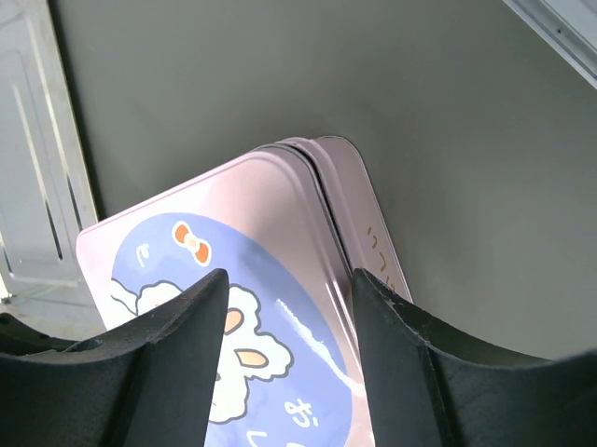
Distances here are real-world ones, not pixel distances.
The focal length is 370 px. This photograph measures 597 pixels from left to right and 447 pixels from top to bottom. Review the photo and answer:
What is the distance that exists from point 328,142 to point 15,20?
0.315 metres

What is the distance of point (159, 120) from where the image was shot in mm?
263

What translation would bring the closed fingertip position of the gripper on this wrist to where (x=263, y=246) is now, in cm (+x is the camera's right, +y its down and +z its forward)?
(-1.2, -1.1, 1.5)

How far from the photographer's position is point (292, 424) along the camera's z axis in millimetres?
186

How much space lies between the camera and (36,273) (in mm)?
393

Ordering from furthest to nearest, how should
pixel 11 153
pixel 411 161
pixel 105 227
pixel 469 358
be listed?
pixel 11 153, pixel 105 227, pixel 411 161, pixel 469 358

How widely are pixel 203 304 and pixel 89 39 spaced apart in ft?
0.889

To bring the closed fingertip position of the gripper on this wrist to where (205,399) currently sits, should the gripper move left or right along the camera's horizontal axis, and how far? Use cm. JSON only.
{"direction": "left", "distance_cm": 2.5}

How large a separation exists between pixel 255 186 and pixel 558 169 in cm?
13.8

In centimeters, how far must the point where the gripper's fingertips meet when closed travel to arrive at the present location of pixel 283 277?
1.5

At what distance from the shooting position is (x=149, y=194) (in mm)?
286

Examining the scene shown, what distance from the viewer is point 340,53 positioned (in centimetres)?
19.6

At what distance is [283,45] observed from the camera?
209 millimetres

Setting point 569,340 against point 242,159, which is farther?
point 569,340

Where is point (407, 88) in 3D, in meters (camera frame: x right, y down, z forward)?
(0.055, -0.070, 0.185)

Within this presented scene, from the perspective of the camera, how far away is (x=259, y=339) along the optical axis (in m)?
0.179

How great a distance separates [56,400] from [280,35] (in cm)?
20.9

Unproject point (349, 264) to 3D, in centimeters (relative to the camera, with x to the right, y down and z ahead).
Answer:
(2.2, 1.7, 16.0)

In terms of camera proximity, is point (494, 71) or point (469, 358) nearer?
point (469, 358)

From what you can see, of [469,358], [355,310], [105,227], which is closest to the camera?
[469,358]

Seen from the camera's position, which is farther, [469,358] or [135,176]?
[135,176]

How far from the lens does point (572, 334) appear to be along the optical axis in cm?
17.9

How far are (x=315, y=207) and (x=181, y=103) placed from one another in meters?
0.152

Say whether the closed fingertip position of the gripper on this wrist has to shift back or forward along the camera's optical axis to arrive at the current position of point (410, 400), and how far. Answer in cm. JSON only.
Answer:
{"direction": "back", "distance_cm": 7.2}

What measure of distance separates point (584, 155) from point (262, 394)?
19.0 cm

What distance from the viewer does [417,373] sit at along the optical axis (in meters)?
0.073

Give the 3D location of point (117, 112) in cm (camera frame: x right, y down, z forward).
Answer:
(-14.0, -8.9, 28.0)
